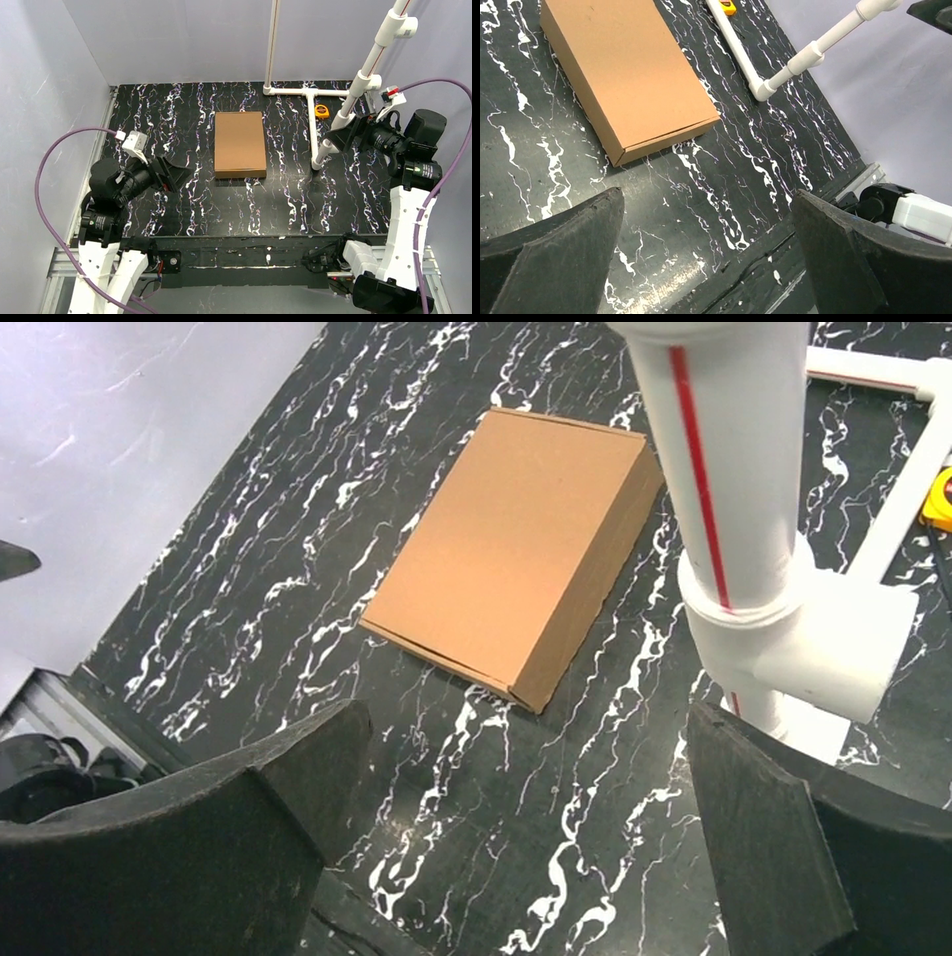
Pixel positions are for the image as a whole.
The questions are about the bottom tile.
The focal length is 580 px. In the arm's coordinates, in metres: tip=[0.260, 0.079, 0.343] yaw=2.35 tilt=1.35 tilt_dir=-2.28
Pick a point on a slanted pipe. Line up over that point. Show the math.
Slanted pipe: at (733, 520)
Spot straight below the gripper: (686, 853)
Offset right in the image: about 0.058 m
Offset up in the image: about 0.017 m
Image right, in the arm's axes = (cos(yaw), sin(yaw)) = (cos(2.35), sin(2.35)) = (-0.703, 0.711)
Image up, in the arm's axes = (-sin(yaw), cos(yaw)) = (-0.711, -0.703)
Move = offset right * image right + offset up * image up = 0.058 * (-0.703, 0.711) + 0.017 * (-0.711, -0.703) = (-0.053, 0.029) m
Target = tip + move = (0.260, 0.079) + (-0.053, 0.029) = (0.207, 0.108) m
Length of the move = sqrt((-0.053)^2 + 0.029^2) = 0.060 m
Already lined up (within 0.02 m)? 0.060 >= 0.02, so no
